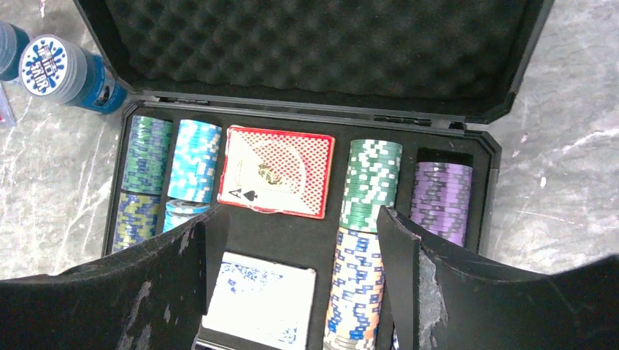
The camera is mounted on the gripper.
Input: What is the depth gap between the gripper fingertips and the case at <392, 71>, along the approach direction only? Roughly is fine.
Output: 13 cm
Input: The gripper needs to line up with the case at <392, 71>; what side-to-side move does that take? Roughly is fine.
Output: right 6 cm
